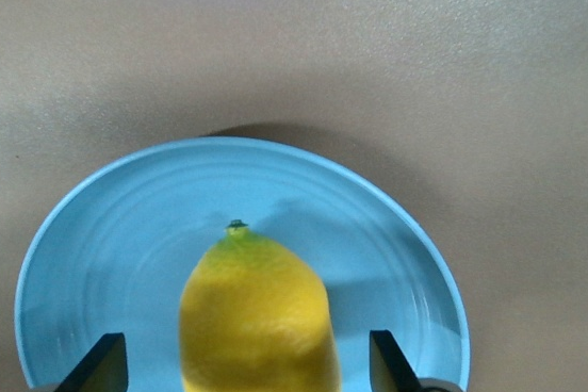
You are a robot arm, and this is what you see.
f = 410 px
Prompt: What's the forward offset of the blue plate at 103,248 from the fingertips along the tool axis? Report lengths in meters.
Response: Along where the gripper points, the separation between its tips and the blue plate at 103,248 is 0.027 meters.

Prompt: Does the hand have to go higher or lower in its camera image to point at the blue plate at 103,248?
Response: To aim directly at the blue plate at 103,248, the end effector must shift, in its own camera frame, up.

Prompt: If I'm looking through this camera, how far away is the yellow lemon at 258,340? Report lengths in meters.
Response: Along the camera's viewing axis, the yellow lemon at 258,340 is 0.133 meters out.

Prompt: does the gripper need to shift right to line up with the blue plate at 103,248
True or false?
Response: False

